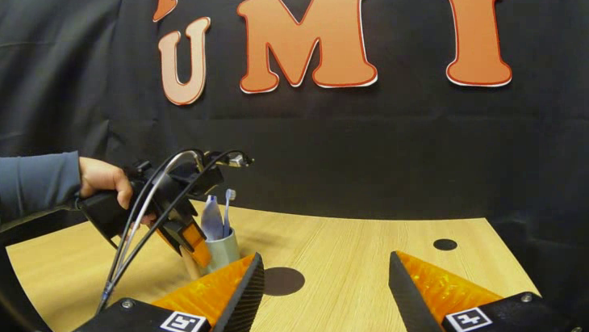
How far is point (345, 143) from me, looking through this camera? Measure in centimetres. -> 58.2 centimetres
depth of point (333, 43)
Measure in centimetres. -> 50.3 centimetres
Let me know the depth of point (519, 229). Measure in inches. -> 17.8 inches
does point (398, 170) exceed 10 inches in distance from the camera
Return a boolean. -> True
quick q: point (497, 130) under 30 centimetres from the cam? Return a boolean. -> False
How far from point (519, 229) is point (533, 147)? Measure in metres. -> 0.248 metres
